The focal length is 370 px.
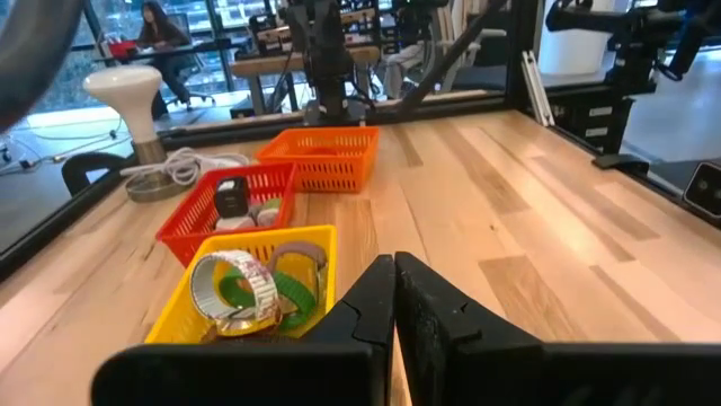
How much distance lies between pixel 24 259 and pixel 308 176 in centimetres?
33.6

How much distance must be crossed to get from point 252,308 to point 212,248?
7.9cm

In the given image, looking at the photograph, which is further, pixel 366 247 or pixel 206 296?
pixel 366 247

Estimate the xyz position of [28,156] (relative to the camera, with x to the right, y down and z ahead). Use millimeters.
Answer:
(-3071, -465, 3319)

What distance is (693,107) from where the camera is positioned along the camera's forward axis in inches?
119.17

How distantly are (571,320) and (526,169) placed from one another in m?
0.27

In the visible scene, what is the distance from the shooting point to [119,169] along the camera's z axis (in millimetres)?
604

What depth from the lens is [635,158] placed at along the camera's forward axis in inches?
18.44

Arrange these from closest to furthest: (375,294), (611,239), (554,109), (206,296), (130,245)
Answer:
(375,294), (206,296), (611,239), (130,245), (554,109)

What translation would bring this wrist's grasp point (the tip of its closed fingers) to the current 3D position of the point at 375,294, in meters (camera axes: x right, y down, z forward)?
(-0.007, -0.001, -0.033)

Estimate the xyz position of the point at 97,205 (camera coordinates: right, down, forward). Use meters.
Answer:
(-0.388, -0.001, 0.528)

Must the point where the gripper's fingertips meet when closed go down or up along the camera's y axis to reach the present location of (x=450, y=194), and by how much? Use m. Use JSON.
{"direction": "up", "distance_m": 0.034}

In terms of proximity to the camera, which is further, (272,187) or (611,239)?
(272,187)

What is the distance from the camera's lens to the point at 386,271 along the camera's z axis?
91mm

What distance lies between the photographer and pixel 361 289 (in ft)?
0.26

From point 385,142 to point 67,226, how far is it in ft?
1.57

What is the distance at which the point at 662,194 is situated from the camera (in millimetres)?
401

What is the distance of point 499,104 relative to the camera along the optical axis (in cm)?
72.3

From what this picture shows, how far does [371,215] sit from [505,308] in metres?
0.19

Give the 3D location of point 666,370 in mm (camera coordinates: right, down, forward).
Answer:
(30, 16, 35)

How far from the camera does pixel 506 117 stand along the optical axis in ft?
2.26

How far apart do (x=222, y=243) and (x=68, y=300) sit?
0.18 meters

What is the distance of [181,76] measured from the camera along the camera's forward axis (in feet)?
12.32

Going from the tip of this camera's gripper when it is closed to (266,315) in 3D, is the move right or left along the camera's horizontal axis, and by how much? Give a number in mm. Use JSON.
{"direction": "left", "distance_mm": 74}

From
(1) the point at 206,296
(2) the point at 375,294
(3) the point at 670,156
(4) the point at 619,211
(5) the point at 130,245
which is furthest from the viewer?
(3) the point at 670,156

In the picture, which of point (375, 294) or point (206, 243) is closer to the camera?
point (375, 294)

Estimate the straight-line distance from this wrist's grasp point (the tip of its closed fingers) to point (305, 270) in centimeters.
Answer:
20.6
